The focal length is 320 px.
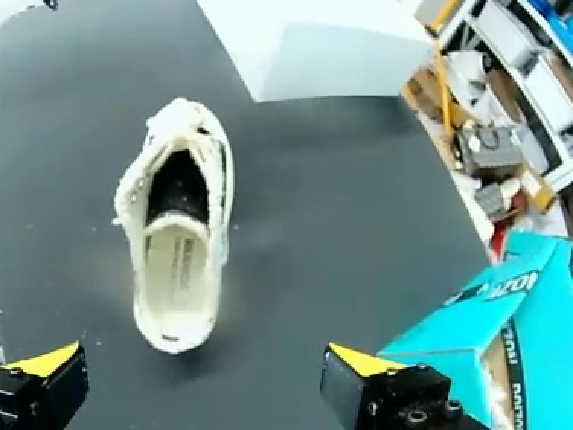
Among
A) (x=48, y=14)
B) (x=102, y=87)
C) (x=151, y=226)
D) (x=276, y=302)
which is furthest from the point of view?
(x=48, y=14)

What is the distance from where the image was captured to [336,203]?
40.3 cm

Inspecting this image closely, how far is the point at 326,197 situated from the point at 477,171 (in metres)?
1.42

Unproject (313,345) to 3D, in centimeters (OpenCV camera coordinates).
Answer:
(3.3, 13.6, 32.2)

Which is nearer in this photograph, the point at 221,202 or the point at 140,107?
the point at 221,202

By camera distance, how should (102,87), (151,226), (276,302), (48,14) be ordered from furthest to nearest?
(48,14) > (102,87) > (276,302) > (151,226)

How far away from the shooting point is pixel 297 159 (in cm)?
41.0

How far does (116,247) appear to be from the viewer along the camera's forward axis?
29.1cm

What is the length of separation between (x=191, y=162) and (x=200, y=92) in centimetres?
17.6

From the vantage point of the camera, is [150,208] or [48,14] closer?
[150,208]

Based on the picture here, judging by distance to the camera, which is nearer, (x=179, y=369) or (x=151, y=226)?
(x=151, y=226)

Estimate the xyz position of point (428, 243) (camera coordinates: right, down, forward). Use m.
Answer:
(0.210, 0.036, 0.436)

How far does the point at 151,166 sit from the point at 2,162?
0.762ft

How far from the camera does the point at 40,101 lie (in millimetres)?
325

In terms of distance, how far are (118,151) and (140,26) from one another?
0.886 feet

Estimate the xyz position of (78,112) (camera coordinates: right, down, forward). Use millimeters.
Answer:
(-259, -141, 337)

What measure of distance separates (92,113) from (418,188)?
47.5cm

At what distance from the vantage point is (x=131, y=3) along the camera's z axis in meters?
0.46

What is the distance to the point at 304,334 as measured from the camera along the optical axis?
1.061ft

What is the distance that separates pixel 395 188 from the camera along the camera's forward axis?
45.2 centimetres

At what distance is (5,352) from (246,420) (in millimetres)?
257

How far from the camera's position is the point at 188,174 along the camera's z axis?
279mm

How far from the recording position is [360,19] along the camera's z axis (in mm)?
367
